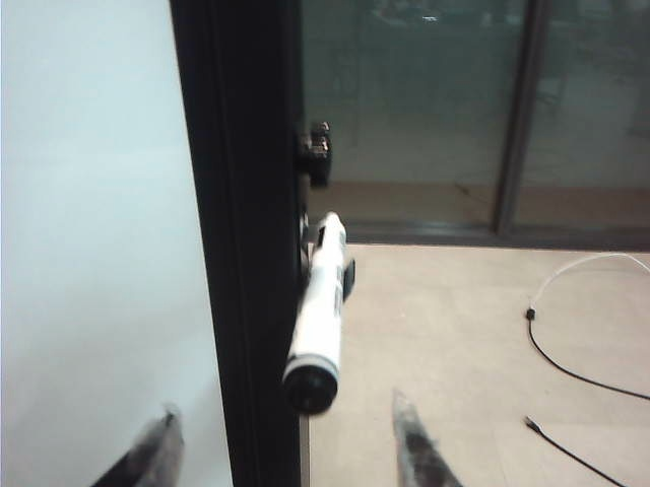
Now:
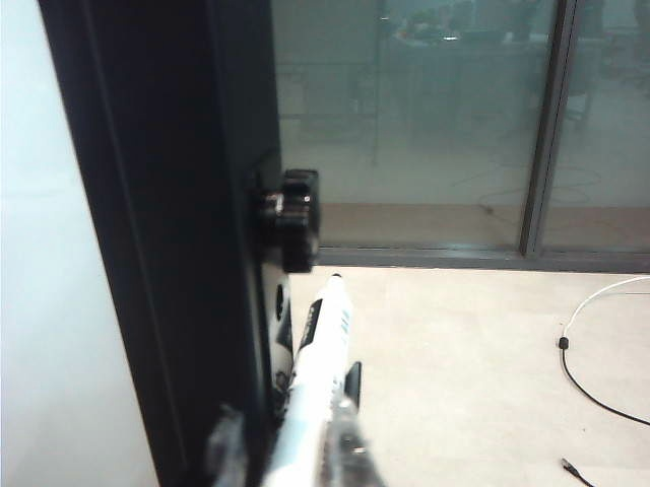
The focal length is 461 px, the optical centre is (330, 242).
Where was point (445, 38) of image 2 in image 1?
[424, 17]
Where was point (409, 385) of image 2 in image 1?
[387, 352]
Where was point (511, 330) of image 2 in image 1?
[482, 302]
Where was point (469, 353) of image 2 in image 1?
[443, 324]
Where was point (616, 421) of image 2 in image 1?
[576, 384]
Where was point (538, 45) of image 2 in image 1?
[515, 27]
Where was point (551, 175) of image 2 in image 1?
[524, 155]
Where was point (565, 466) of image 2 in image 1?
[528, 424]
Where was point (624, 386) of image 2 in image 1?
[584, 353]
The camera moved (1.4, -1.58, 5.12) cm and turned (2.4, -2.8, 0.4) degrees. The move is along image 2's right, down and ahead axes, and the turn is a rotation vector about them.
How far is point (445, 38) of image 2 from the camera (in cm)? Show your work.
Same point in image 1: (424, 17)
Lens distortion: small
Corrected for the turn = (424, 17) rotated by (-2.4, 2.8, -0.4) degrees = (444, 37)
Shift in x = 444 - 445 = -1 px, too small to triangulate
Depth ~ 152.4 cm
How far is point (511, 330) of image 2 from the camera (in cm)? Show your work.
Same point in image 1: (482, 302)
Lens distortion: small
Corrected for the turn = (482, 302) rotated by (-2.4, 2.8, -0.4) degrees = (509, 322)
Shift in y = 322 - 330 = -8 px, too small to triangulate
Depth ~ 151.4 cm
